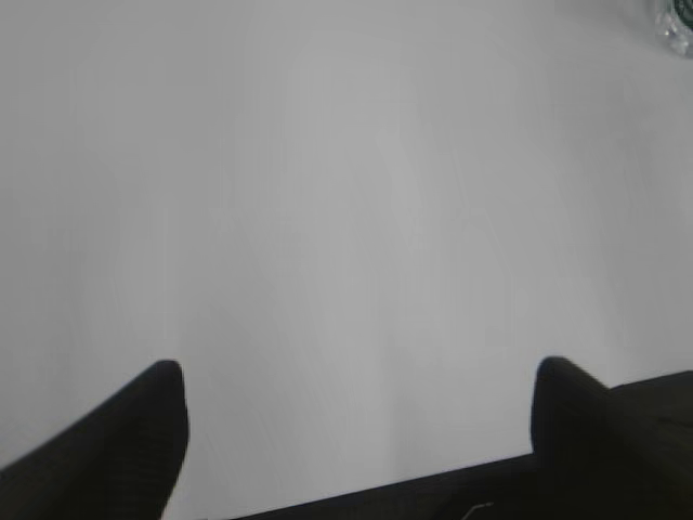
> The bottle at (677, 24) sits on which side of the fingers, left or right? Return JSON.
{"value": "right"}
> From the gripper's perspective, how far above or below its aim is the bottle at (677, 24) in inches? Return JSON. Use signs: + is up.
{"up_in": 3.3}
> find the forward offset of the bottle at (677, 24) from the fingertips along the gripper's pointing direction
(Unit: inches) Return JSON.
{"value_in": 11.8}
